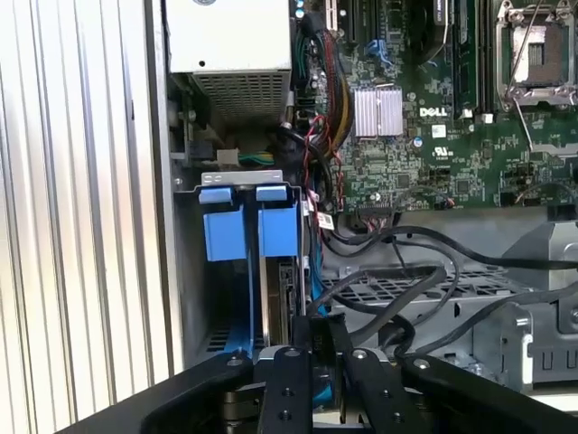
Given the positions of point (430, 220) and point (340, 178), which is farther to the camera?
point (430, 220)

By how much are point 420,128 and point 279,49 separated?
0.202m

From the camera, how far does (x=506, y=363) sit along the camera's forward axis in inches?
8.78

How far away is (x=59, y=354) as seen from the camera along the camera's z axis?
1.107ft

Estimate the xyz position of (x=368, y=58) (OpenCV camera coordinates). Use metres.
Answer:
(0.074, -0.151, 0.330)

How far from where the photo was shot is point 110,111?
0.335 metres

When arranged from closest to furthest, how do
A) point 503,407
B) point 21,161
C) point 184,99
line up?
1. point 503,407
2. point 184,99
3. point 21,161

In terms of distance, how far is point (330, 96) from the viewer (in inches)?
10.41

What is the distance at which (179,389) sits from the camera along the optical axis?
88mm

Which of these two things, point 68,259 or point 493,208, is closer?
point 68,259

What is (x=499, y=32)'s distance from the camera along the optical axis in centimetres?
33.5

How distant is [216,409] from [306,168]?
207 millimetres

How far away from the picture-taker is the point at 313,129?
287 mm

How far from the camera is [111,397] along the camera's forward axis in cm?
34.3

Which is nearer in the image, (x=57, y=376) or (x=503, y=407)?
(x=503, y=407)

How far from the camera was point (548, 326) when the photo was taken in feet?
0.888

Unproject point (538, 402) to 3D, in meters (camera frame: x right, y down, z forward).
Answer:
(0.056, 0.041, 0.080)

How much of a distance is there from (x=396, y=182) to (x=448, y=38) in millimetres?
141

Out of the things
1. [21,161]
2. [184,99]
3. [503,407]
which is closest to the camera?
[503,407]

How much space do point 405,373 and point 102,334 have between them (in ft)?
1.079

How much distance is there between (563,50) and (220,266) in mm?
383

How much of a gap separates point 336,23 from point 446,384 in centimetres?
31.4

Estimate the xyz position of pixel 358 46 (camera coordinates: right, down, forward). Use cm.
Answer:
(6.5, -16.2, 32.9)
